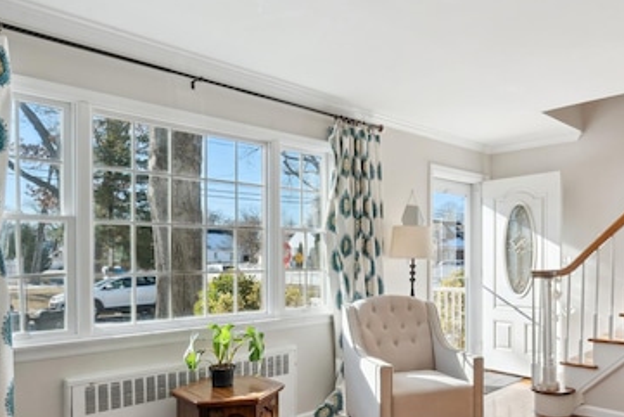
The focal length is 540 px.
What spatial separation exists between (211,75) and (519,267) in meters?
3.51

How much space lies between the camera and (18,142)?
3.03 meters

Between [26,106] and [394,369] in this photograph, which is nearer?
[26,106]

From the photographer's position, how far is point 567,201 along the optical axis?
5.18 meters

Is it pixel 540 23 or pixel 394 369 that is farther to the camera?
pixel 394 369

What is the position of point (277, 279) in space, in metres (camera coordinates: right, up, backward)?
(-0.23, -0.52, -3.88)

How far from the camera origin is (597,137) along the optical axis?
5.01 metres

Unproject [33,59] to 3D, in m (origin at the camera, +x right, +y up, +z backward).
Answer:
(-1.38, 0.73, -3.03)

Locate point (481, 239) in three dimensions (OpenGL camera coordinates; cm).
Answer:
(181, -33, -556)

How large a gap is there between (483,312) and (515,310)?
39 cm

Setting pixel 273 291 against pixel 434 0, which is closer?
pixel 434 0

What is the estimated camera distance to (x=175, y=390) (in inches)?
122

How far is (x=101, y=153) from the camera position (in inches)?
129

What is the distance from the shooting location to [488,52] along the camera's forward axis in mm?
3243

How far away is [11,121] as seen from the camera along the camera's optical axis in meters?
2.88

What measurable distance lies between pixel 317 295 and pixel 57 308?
1.80 meters

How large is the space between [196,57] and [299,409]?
2.49 meters

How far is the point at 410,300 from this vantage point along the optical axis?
3.90 metres

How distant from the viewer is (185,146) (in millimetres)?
3609

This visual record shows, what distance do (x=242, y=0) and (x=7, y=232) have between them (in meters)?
1.65

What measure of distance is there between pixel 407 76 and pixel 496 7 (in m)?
1.06
